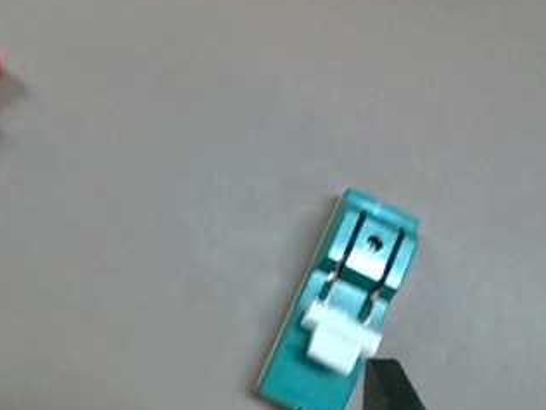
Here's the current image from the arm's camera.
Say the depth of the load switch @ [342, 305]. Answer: Maybe 14 inches.
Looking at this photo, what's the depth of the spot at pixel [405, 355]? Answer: Depth: 15 inches.
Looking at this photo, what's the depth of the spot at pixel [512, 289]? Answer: It's 16 inches away.
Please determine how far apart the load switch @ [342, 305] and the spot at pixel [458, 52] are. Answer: It comes to 7 inches.
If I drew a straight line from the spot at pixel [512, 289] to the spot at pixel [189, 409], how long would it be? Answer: Close to 8 inches.
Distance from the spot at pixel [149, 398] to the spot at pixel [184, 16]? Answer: About 9 inches.
